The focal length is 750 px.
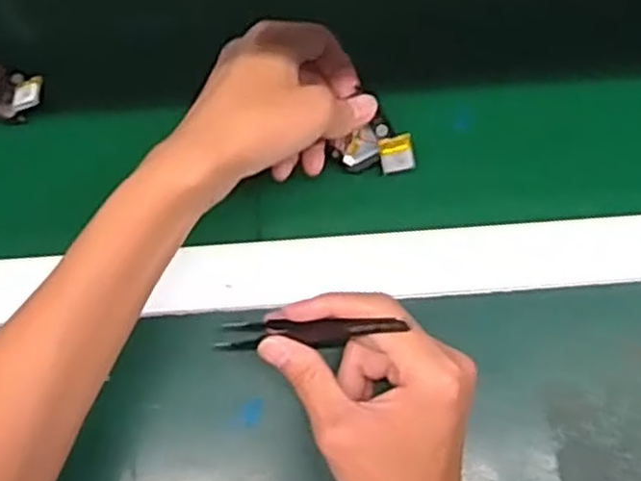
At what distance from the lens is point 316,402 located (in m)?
0.369

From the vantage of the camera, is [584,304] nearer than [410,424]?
No

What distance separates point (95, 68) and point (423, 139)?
533 mm

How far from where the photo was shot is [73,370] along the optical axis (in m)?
0.328

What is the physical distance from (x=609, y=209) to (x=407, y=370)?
20.1 cm

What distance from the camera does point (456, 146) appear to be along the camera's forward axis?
0.483 m

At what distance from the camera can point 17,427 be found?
0.309 m

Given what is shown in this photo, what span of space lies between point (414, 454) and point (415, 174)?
0.627 feet

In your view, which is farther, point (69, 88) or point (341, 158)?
point (69, 88)

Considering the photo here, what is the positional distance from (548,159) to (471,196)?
53 mm

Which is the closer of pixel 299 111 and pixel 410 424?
pixel 410 424

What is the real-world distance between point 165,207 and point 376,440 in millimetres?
149

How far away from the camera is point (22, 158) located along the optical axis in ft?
1.551

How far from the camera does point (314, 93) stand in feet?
1.306

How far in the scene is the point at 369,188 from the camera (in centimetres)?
47.8

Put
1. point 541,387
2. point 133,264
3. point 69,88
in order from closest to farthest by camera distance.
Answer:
point 133,264 → point 541,387 → point 69,88

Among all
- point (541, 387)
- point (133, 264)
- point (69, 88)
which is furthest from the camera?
point (69, 88)

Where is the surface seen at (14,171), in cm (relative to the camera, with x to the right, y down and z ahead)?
(-19.1, -4.3, 47.0)

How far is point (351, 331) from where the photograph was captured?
373 mm

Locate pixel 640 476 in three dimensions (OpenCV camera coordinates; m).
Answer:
(0.179, 0.133, 0.421)

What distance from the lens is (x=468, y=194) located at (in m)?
0.484

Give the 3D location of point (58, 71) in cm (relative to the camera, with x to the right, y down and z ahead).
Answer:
(-29.2, -18.7, 84.3)

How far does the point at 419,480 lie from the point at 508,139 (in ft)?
0.757
